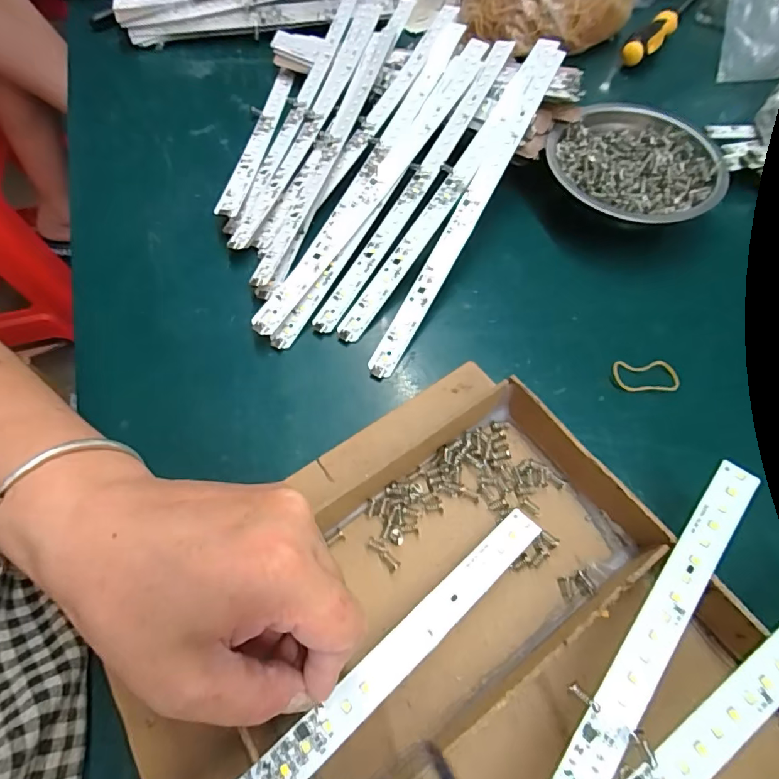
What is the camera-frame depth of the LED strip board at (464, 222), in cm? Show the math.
Opposite edges: (548, 42), (370, 374)
Real size across the view ~ 27.1 cm
Apparent size = sqrt((548 - 370)**2 + (374 - 42)**2) = 377 px
Focal length ~ 460 px
Depth = focal length * real size / apparent size = 460 * 27.1 / 377 = 33.1 cm
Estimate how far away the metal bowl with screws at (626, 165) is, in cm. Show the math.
Opposite edges: (548, 137), (727, 191)
Real size across the view ~ 14.6 cm
Apparent size = sqrt((727 - 548)**2 + (191 - 137)**2) = 187 px
Depth = focal length * real size / apparent size = 460 * 14.6 / 187 = 35.9 cm
